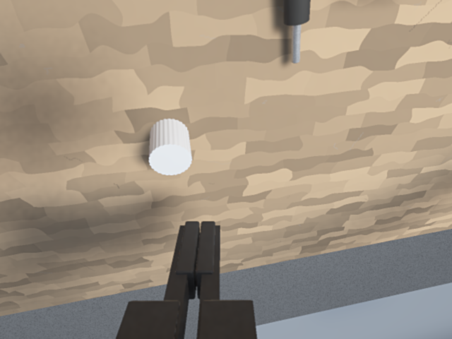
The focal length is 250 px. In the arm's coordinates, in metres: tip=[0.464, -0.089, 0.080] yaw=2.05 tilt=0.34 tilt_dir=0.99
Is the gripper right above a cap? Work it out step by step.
Cap: at (169, 147)
Where the gripper would land: (191, 158)
Error right in the picture ~ -0.009 m
Error up in the picture ~ 0.030 m
Picture right, in the arm's axes = (cos(yaw), sin(yaw)) = (cos(2.05), sin(2.05)) = (-0.461, 0.887)
Picture up, in the arm's axes = (-sin(yaw), cos(yaw)) = (-0.887, -0.461)
Move = error right * picture right + error up * picture up = -0.009 * (-0.461, 0.887) + 0.030 * (-0.887, -0.461) = (-0.022, -0.022) m
Target = tip + move = (0.464, -0.089) + (-0.022, -0.022) = (0.442, -0.111) m
Length of the move = sqrt((-0.022)**2 + (-0.022)**2) = 0.031 m
Lined up (within 0.02 m)? 0.031 >= 0.02, so no
